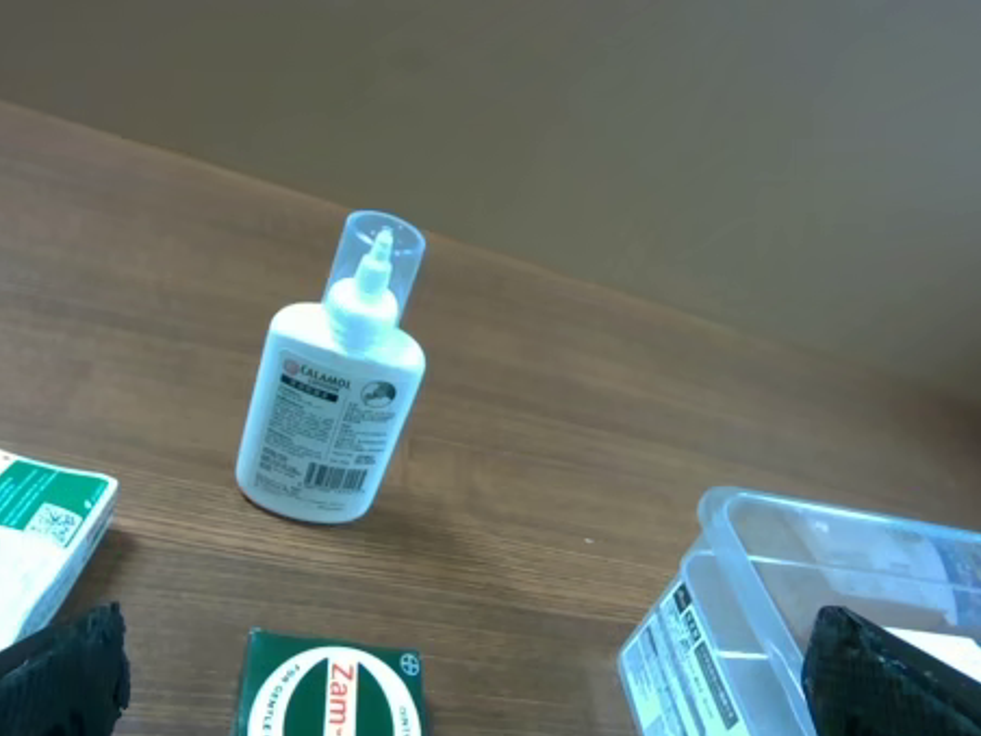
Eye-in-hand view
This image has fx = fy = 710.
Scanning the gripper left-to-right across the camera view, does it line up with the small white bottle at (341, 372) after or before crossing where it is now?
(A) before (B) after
A
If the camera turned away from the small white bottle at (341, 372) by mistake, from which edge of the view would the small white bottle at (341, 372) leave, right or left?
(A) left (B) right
A
